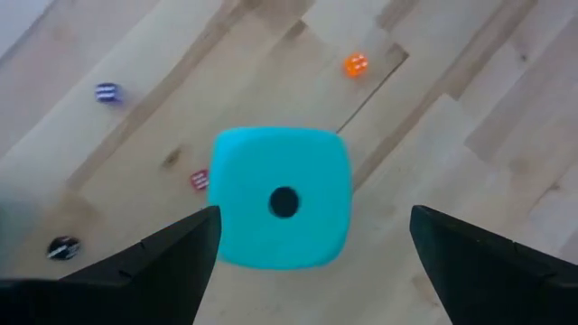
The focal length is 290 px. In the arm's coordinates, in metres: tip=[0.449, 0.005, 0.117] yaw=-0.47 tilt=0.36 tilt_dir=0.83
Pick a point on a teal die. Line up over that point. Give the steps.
Teal die: pixel (280, 176)
Spot straight below the gripper: (301, 199)
Error right in the image ≈ -0.012 m
Error up in the image ≈ 0.013 m
Image right, in the arm's axes = (cos(yaw), sin(yaw)) = (cos(-0.47), sin(-0.47)) = (0.892, -0.453)
Image up, in the arm's axes = (-sin(yaw), cos(yaw)) = (0.453, 0.892)
Move = error right · image right + error up · image up = -0.012 · (0.892, -0.453) + 0.013 · (0.453, 0.892) = (-0.005, 0.017) m
Target = tip + move = (0.449, 0.005) + (-0.005, 0.017) = (0.444, 0.022) m
Distance to move = √((-0.005)² + 0.017²) = 0.018 m
Lined up before moving (within 0.02 m)? 0.018 < 0.02, so yes
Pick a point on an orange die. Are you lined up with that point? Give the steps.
Orange die: pixel (356, 61)
Spot straight below the gripper: (301, 199)
Error right in the image ≈ 0.053 m
Error up in the image ≈ 0.101 m
Image right, in the arm's axes = (cos(yaw), sin(yaw)) = (cos(-0.47), sin(-0.47)) = (0.892, -0.453)
Image up, in the arm's axes = (-sin(yaw), cos(yaw)) = (0.453, 0.892)
Move = error right · image right + error up · image up = 0.053 · (0.892, -0.453) + 0.101 · (0.453, 0.892) = (0.093, 0.066) m
Target = tip + move = (0.449, 0.005) + (0.093, 0.066) = (0.542, 0.071) m
Distance to move = √(0.093² + 0.066²) = 0.114 m
Lined up (within 0.02 m)? 0.114 ≥ 0.02, so no
